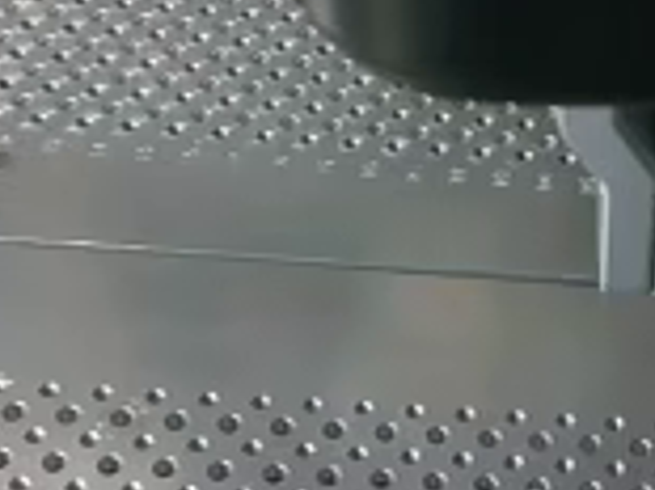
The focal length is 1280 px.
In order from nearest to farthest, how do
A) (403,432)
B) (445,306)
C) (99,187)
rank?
(403,432)
(445,306)
(99,187)

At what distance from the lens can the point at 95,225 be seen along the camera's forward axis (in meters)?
0.575

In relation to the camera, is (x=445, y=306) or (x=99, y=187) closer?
(x=445, y=306)

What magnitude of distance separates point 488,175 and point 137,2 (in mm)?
202

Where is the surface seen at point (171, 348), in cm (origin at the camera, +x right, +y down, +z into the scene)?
(-6.1, 4.1, 53.5)

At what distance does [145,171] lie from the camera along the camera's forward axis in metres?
0.593

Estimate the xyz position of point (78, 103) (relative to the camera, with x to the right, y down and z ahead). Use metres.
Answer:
(-0.112, -0.065, 0.618)

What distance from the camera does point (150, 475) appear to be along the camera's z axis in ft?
1.643

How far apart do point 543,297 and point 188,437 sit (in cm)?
15.4

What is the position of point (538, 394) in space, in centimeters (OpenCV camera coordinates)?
(8.4, 6.1, 51.3)

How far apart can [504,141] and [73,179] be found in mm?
192

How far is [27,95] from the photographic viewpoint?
0.623 meters

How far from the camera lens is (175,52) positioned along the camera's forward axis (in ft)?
2.094

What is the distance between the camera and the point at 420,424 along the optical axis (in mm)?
507

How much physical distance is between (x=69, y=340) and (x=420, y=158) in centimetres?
17.0

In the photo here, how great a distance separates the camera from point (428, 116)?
61.0cm

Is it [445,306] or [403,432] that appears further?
[445,306]

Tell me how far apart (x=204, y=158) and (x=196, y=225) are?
3.9cm

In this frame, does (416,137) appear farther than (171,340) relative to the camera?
Yes

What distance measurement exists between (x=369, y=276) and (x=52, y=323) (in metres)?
0.127

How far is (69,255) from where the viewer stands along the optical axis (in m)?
0.566

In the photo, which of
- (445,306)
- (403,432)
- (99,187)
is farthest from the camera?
(99,187)

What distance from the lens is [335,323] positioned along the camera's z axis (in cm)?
53.9
